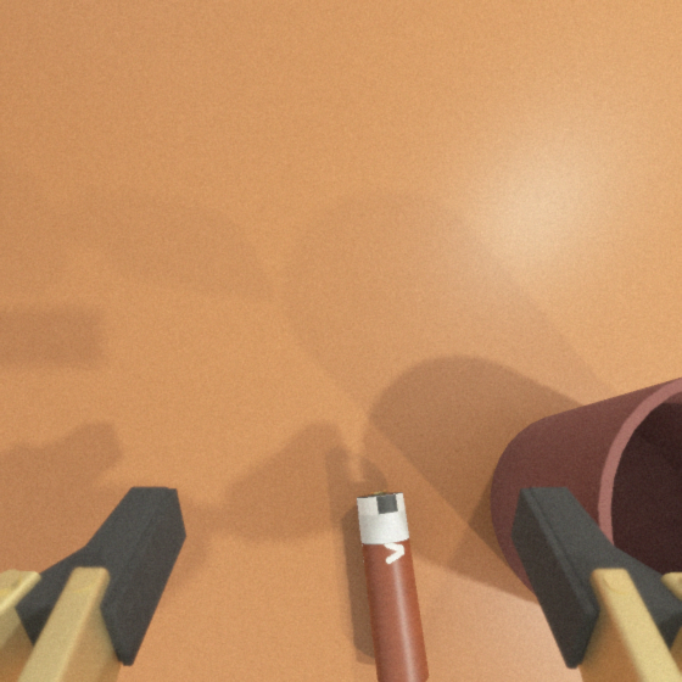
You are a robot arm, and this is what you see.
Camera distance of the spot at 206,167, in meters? around 0.262 m
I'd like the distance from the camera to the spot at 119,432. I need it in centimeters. around 21.6 cm
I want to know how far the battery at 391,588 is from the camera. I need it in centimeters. around 17.3 cm
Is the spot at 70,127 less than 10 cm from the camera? no
